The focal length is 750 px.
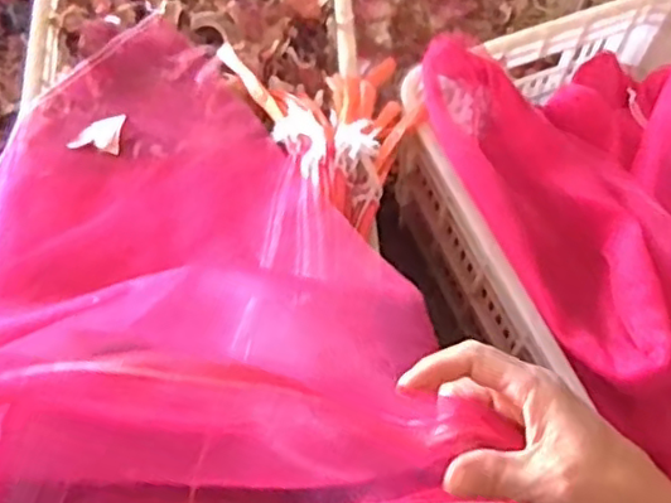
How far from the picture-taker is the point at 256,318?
1.826 ft

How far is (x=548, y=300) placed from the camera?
683 millimetres

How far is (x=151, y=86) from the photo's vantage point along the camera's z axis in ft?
2.755

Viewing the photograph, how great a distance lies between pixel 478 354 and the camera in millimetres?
401

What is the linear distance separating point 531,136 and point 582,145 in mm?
49

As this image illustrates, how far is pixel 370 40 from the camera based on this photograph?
1176 millimetres

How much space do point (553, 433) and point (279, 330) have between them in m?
0.222

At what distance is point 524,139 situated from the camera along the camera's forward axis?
0.755 meters

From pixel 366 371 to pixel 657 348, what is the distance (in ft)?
0.960

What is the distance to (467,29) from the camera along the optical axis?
120.0cm

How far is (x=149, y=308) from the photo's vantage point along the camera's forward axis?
59.5 centimetres

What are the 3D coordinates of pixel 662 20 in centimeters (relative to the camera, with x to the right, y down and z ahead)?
(37.0, -26.0, 86.2)

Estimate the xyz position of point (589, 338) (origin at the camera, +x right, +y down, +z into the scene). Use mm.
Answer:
(224, 77, 663)

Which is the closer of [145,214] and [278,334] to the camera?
[278,334]

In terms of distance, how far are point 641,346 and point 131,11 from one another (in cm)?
65.4

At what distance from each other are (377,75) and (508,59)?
147mm

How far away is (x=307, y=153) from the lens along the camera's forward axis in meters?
0.736

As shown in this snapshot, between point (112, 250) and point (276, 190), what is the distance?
165 millimetres

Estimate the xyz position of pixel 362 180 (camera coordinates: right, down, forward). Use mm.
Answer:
(26, -68, 739)
